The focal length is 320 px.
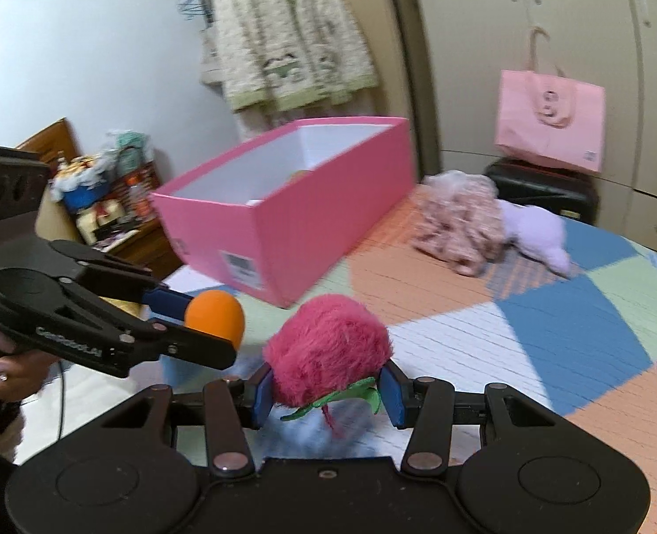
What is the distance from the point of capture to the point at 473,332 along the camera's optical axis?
9.48 inches

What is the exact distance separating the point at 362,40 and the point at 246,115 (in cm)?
51.5

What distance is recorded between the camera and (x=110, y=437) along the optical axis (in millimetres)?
53

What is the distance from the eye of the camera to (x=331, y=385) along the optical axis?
0.123 meters

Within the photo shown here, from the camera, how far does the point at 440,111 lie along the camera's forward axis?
0.989m

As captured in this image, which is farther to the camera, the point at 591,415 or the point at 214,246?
the point at 214,246

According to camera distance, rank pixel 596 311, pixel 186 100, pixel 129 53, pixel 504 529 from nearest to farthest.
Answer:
pixel 504 529, pixel 596 311, pixel 129 53, pixel 186 100

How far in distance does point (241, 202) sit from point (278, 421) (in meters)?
0.351

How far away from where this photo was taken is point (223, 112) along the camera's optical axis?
1470 mm

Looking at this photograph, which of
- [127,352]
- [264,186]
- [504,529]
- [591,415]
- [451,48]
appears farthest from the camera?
[451,48]

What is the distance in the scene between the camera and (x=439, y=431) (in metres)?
0.066

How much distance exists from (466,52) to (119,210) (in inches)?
53.10

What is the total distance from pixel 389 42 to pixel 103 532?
137.1 cm

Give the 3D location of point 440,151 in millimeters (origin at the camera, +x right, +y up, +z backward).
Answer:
(400, 421, -1085)

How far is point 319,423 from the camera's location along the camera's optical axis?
0.202 m

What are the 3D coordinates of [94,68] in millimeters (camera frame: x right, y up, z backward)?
(-997, 883, -946)

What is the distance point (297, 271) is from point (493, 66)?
0.949 meters

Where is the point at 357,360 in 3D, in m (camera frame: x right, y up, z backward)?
(0.011, -0.036, -0.124)

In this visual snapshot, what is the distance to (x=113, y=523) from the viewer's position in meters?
0.029

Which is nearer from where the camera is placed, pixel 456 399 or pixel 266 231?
pixel 456 399

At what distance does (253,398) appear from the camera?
0.328 ft

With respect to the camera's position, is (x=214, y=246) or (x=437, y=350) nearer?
(x=437, y=350)

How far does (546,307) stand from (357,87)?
1.084 metres
